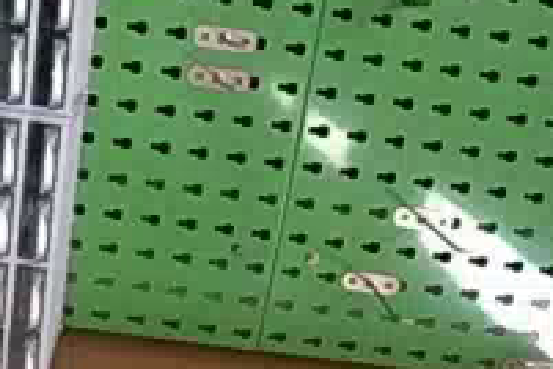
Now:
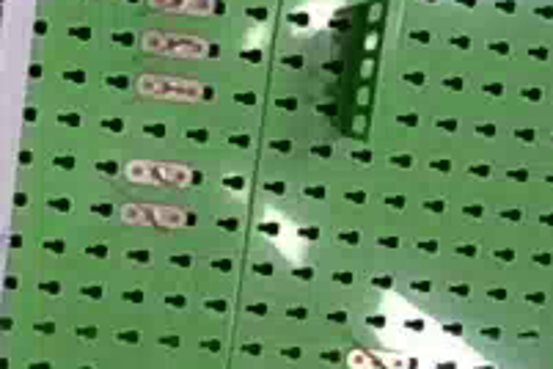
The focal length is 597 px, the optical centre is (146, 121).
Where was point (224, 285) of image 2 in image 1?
[282, 144]
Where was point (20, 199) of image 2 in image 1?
[97, 61]
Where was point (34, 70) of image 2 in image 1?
out of view
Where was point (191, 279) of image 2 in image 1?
[252, 138]
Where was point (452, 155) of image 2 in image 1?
[513, 26]
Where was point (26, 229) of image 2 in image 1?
[101, 90]
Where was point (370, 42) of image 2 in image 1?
out of view
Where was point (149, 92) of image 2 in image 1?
out of view
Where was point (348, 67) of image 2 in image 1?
out of view
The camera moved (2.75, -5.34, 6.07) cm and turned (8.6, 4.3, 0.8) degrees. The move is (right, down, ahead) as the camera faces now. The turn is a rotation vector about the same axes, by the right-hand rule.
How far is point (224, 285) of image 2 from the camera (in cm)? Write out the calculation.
Match in image 1: (282, 144)
Lens distortion: small
Without the rotation = (282, 144) rotated by (-8.6, -4.3, -0.8) degrees = (238, 232)
Parallax in y = 232 - 285 = -53 px
Pixels from centre = 232 - 121 = 111 px
Depth = (focal length · move down - pixels from centre · move ahead) / parallax = (597 · (-5.34) - 111 · 6.07) / (-53) = (-3187.98 - 673.77) / (-53) = -3861.75 / (-53) = 72.9 cm
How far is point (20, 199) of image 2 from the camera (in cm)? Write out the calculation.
Match in image 1: (97, 61)
Lens distortion: small
Without the rotation = (97, 61) rotated by (-8.6, -4.3, -0.8) degrees = (52, 152)
Parallax in y = 152 - 199 = -47 px
Pixels from centre = 152 - 121 = 31 px
Depth = (focal length · move down - pixels from centre · move ahead) / parallax = (597 · (-5.34) - 31 · 6.07) / (-47) = (-3187.98 - 188.17) / (-47) = -3376.15 / (-47) = 71.8 cm
